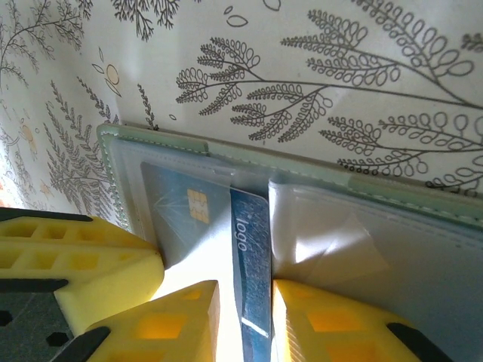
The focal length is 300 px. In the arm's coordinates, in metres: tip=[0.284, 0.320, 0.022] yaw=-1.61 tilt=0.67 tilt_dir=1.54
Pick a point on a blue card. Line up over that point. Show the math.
Blue card: pixel (249, 249)
Where the gripper would land: (252, 287)
Gap right in the picture ~ -0.002 m
Gap up in the picture ~ 0.014 m
Picture right, in the arm's axes = (cos(yaw), sin(yaw)) = (cos(-1.61), sin(-1.61)) = (-0.039, -0.999)
Picture up, in the arm's axes = (-sin(yaw), cos(yaw)) = (0.999, -0.039)
Move = gap right * picture right + gap up * picture up = -0.002 * (-0.039, -0.999) + 0.014 * (0.999, -0.039) = (0.014, 0.001) m
Goal = tip + move = (0.284, 0.320) + (0.014, 0.001) = (0.298, 0.321) m
Length of the move = sqrt(0.014**2 + 0.001**2) = 0.014 m
Lined up already (within 0.02 m)? 0.014 < 0.02, so yes
